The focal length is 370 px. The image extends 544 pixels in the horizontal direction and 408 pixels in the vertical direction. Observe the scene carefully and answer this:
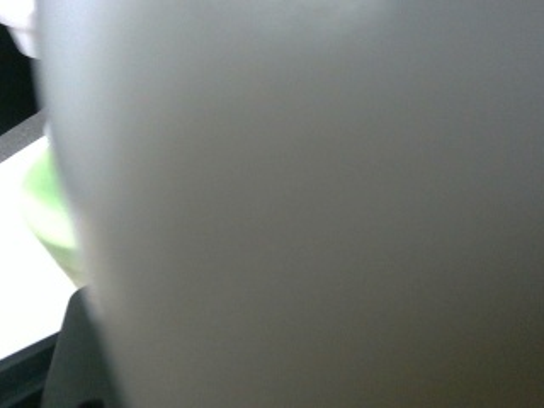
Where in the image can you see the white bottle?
[347,204]

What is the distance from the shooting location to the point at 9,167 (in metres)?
0.41

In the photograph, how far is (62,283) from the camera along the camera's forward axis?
1.051 feet

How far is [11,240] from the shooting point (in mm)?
346

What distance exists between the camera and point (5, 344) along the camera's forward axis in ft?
0.94

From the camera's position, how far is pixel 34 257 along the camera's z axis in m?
0.34
